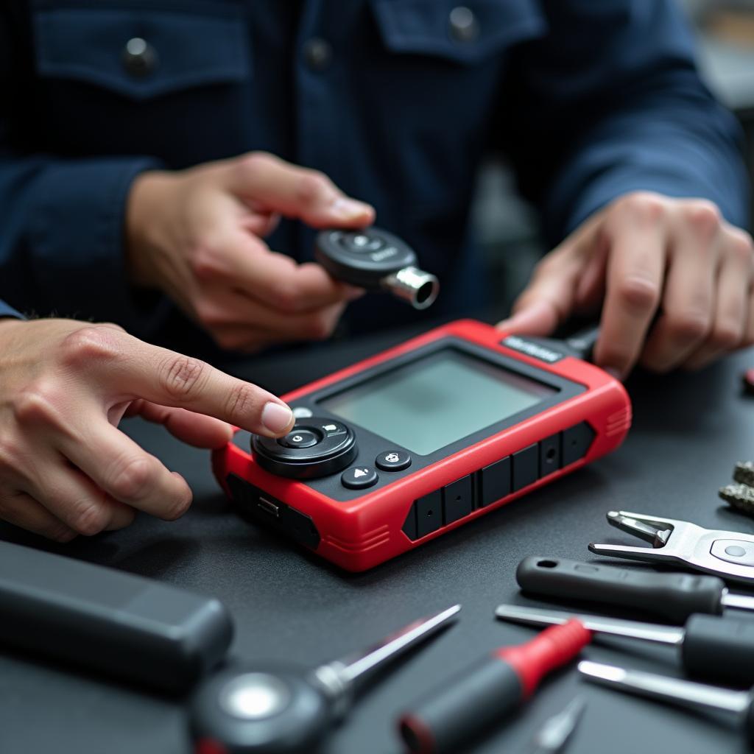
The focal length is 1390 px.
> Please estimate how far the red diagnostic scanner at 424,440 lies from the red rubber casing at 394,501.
0.047 m.
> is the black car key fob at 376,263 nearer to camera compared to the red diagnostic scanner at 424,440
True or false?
False.
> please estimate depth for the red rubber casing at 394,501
0.535 m.
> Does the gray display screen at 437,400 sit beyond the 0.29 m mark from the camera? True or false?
True.
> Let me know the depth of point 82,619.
0.481 m.
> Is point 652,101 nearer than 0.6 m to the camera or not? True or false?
False.
